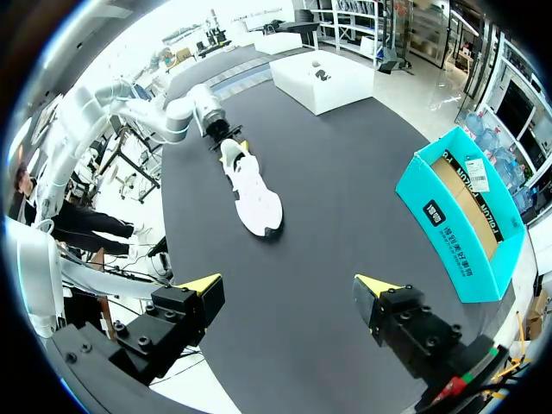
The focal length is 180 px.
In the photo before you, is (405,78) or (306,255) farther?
(405,78)

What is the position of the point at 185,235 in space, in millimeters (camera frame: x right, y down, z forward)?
(-324, 71, 497)

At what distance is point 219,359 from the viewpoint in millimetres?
331

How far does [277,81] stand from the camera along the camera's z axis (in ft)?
2.327

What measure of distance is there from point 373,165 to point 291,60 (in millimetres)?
672

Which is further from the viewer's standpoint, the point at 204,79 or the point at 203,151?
the point at 204,79

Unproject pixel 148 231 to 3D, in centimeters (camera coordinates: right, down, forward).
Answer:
(-150.8, 20.8, 151.5)

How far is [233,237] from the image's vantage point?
0.465 metres

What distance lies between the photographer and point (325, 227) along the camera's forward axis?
435 mm

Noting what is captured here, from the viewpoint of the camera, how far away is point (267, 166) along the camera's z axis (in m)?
0.541

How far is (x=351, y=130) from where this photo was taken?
55.0cm

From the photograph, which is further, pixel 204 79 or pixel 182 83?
pixel 182 83

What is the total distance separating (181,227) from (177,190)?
0.165m

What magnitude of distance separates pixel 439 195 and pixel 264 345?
515 millimetres

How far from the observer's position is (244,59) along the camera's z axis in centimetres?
113.1

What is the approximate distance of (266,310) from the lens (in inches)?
14.81

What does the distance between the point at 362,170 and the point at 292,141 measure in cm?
24.6

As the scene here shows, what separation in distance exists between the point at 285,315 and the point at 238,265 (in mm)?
171

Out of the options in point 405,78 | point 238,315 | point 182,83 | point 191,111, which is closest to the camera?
point 238,315

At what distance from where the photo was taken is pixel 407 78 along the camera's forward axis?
1955 mm

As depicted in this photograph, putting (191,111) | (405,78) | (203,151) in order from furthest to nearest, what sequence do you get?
1. (405,78)
2. (203,151)
3. (191,111)

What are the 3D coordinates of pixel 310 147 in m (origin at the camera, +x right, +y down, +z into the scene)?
(0.070, -0.206, 0.544)

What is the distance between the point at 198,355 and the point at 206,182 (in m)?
1.140
